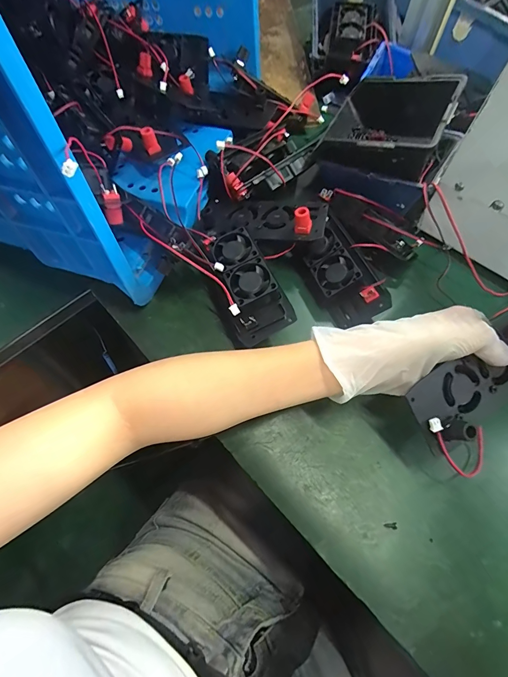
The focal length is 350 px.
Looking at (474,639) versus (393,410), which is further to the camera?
(393,410)

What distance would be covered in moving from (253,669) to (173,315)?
0.322 m

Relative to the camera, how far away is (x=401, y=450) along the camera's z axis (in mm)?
297

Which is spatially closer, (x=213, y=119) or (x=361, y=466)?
(x=361, y=466)

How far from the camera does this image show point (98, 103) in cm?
44.2

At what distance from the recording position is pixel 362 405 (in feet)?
1.033

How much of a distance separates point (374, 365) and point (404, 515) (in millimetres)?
126

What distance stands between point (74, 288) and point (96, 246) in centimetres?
10.6

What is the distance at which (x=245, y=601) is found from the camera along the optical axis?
351 mm

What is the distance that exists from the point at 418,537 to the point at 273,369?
6.72 inches

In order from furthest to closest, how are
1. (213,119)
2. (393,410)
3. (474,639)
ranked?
(213,119) > (393,410) > (474,639)

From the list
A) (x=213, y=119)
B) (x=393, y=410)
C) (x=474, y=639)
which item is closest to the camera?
(x=474, y=639)

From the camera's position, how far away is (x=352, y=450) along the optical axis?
11.63 inches

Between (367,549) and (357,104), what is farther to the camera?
(357,104)

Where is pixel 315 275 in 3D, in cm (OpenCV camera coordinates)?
(6.4, -6.5, 35.8)

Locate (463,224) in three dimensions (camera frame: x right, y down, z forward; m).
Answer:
(0.219, -0.119, 0.363)

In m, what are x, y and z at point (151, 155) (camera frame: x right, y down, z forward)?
(-0.115, -0.205, 0.388)

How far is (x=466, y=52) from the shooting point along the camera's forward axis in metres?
0.564

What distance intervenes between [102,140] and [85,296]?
0.168 meters

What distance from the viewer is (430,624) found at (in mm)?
241

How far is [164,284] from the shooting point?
0.367 metres

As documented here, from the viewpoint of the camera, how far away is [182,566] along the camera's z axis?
364 mm

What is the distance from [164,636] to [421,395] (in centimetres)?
30.0
